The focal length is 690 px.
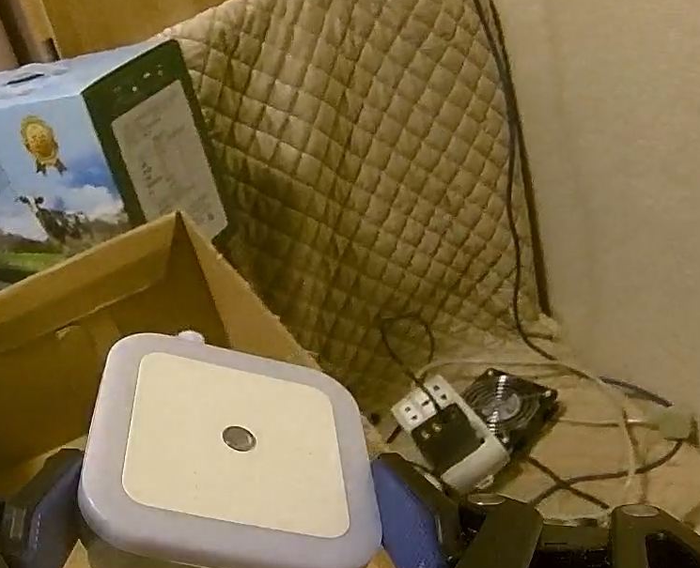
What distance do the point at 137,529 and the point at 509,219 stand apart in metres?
0.844

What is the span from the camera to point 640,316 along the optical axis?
0.801m

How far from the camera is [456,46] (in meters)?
0.802

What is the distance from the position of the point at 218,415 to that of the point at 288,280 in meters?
0.669

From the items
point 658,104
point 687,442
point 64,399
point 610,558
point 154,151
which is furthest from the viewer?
point 687,442

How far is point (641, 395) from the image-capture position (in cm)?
82.6

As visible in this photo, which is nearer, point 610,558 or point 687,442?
point 610,558

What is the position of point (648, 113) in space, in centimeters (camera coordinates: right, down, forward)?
(30.9, -17.1, 66.0)

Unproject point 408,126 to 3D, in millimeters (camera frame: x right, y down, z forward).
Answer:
(71, -183, 812)

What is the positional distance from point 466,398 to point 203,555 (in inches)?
30.00

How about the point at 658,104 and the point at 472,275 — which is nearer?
the point at 658,104

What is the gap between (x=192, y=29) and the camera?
0.687 metres

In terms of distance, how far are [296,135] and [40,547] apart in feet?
2.275

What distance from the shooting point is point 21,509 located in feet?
0.304

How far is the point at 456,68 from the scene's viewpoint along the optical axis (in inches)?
31.86

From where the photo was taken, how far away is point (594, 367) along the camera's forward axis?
90.5cm

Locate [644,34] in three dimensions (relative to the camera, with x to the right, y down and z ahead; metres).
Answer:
(0.294, -0.239, 0.616)

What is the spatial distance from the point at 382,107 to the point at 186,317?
424mm

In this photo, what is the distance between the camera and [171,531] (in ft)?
0.342

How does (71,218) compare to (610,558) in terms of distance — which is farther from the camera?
(71,218)

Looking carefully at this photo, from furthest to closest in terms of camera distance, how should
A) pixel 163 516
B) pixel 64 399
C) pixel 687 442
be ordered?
pixel 687 442 → pixel 64 399 → pixel 163 516

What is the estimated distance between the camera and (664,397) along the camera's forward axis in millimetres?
800
